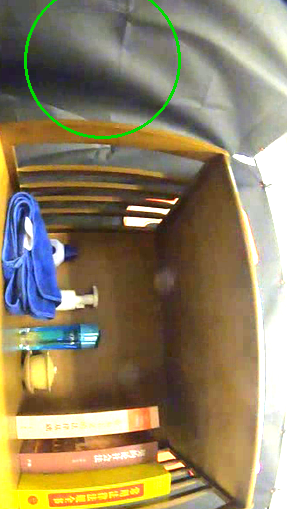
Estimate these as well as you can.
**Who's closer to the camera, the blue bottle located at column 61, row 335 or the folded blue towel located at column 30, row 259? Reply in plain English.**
It looks like the folded blue towel is nearer.

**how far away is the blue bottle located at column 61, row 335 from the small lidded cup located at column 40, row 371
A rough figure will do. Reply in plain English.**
~9 centimeters

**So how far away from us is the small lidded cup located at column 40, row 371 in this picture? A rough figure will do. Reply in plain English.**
46 centimeters, roughly.

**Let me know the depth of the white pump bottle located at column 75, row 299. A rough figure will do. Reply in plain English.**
Its depth is about 59 centimeters.

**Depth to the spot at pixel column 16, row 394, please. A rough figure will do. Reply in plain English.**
Depth: 37 centimeters.

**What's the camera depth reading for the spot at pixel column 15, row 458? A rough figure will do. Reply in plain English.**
Maybe 29 centimeters.

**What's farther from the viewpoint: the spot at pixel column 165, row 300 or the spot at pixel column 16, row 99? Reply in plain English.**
The spot at pixel column 16, row 99.

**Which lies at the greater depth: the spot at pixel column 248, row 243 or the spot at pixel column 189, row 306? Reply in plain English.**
Looks like the spot at pixel column 189, row 306.

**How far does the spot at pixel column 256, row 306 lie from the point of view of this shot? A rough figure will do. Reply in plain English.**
Around 37 centimeters.

